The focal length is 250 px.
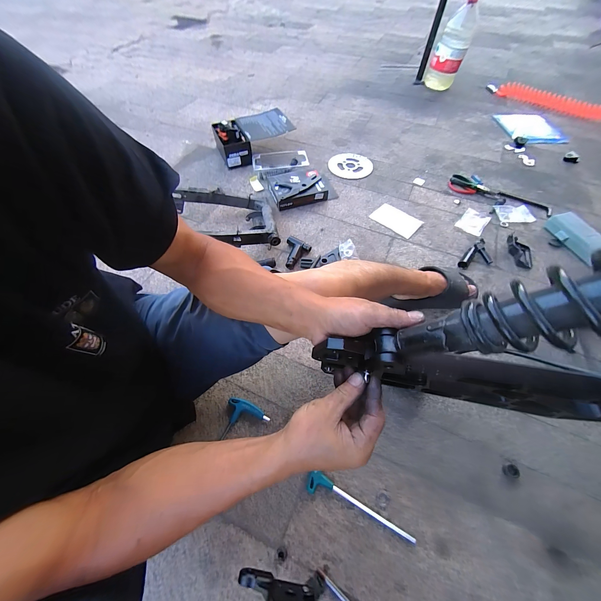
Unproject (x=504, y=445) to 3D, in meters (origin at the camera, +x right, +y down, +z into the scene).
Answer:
(0.398, 0.283, 0.493)

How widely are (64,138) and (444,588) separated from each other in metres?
0.71

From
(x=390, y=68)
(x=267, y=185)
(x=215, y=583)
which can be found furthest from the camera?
(x=390, y=68)

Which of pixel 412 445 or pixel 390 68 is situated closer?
pixel 412 445

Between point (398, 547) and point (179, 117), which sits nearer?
point (398, 547)

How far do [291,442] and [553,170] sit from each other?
138.1 centimetres

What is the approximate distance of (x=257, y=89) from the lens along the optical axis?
4.154 ft

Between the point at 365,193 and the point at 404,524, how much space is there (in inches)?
35.31

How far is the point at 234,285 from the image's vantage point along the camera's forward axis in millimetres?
322

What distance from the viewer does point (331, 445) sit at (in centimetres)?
23.8

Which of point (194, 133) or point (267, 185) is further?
point (194, 133)

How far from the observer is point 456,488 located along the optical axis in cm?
45.7

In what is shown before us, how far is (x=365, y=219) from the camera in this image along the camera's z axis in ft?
2.74

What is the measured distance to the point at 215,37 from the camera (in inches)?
64.12

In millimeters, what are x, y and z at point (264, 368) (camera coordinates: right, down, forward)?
(-82, 155, 576)

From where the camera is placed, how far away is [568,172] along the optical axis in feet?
3.21

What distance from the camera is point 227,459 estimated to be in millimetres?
262

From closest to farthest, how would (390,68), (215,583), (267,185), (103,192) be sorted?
(103,192)
(215,583)
(267,185)
(390,68)

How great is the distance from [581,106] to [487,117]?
17.15 inches

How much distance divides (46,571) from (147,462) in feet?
0.30

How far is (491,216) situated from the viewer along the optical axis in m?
0.83

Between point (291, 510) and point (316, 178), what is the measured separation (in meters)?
0.90

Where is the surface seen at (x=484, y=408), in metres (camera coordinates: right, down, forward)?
(0.380, 0.224, 0.523)
